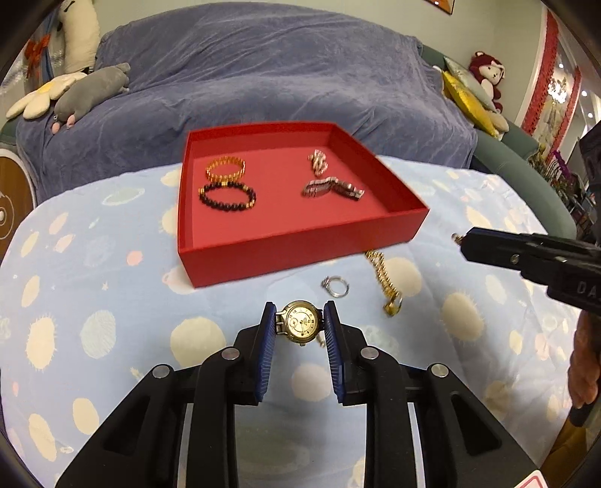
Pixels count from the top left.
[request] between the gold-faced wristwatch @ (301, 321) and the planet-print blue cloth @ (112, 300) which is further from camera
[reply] The planet-print blue cloth.
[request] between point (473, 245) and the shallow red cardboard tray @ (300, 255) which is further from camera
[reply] The shallow red cardboard tray @ (300, 255).
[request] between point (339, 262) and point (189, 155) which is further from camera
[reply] Point (189, 155).
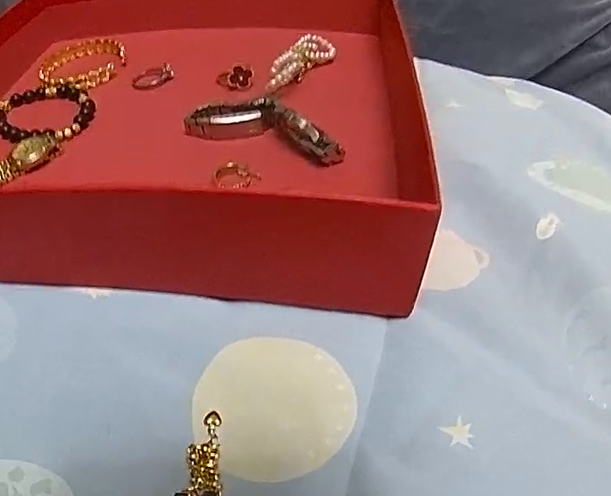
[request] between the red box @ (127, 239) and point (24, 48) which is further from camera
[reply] Point (24, 48).
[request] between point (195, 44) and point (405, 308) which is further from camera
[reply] Point (195, 44).
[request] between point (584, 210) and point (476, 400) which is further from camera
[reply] Point (584, 210).
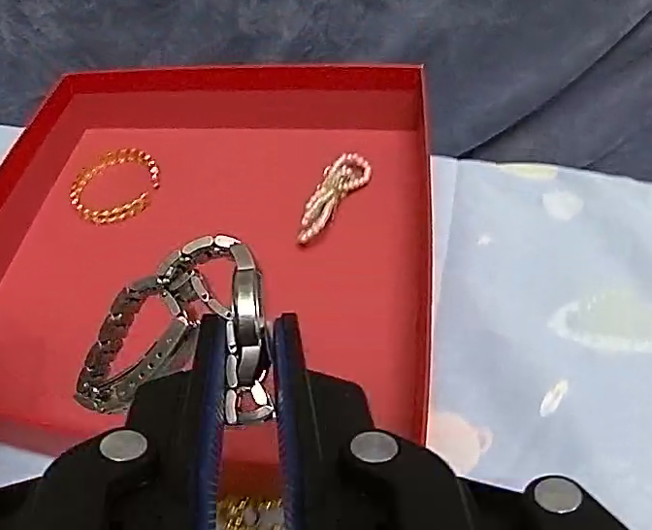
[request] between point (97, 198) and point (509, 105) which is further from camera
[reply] Point (509, 105).
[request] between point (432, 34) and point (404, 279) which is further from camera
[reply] Point (432, 34).
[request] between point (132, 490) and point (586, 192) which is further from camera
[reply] Point (586, 192).
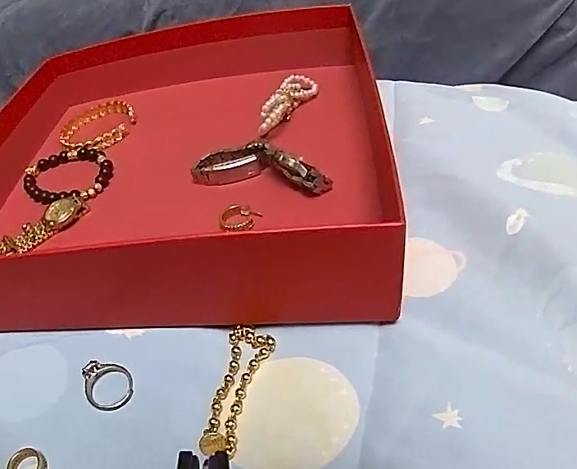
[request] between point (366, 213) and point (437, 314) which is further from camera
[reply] Point (366, 213).
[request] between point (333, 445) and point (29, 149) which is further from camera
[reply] Point (29, 149).
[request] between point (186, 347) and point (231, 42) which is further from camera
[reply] Point (231, 42).
